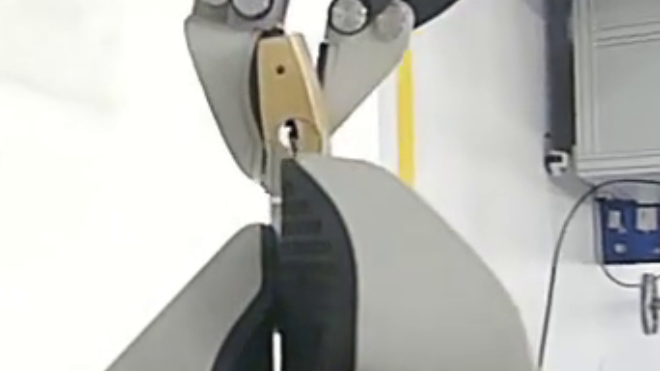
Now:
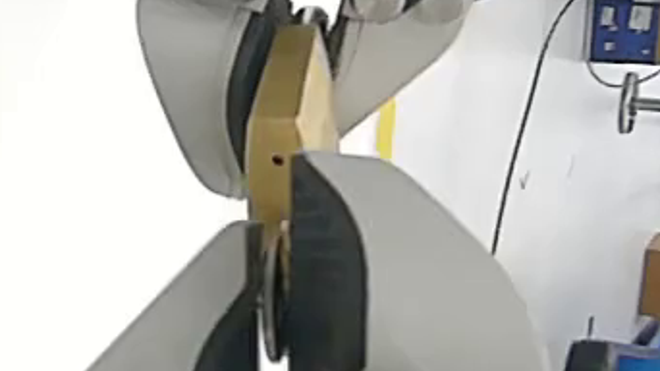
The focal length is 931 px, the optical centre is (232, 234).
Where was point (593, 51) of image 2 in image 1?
[605, 253]
